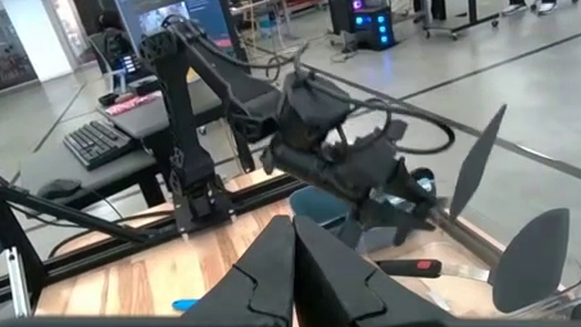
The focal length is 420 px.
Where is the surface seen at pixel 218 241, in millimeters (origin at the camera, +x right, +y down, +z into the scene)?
(-144, 156, 822)

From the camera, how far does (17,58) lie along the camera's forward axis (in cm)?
517.8

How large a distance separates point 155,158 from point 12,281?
48.9 centimetres

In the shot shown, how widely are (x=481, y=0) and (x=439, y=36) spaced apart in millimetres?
1097

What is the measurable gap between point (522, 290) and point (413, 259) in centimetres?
16.6

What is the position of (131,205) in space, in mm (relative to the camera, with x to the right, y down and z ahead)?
(-502, 134, 1275)

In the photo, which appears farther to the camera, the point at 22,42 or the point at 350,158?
the point at 22,42

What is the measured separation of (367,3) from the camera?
5.351 meters

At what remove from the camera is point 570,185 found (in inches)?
84.28

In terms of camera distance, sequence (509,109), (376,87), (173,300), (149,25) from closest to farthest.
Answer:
1. (173,300)
2. (149,25)
3. (509,109)
4. (376,87)

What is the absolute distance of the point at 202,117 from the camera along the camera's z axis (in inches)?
47.96

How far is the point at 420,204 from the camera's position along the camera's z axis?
1.693 feet

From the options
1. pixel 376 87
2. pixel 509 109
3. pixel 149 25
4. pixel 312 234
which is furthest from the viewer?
pixel 376 87

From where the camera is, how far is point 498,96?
324.9cm

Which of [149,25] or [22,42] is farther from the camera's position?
[22,42]

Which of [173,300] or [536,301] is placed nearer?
[536,301]

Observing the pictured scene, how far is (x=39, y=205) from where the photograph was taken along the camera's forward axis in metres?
0.746

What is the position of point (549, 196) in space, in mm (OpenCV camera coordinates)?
(1233, 160, 2103)

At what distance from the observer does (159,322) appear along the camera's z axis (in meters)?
0.035

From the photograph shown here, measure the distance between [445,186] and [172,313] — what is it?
1.982 m

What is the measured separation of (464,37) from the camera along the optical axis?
15.691ft

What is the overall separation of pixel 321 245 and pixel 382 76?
14.400 ft

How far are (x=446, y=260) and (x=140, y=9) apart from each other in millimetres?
1152
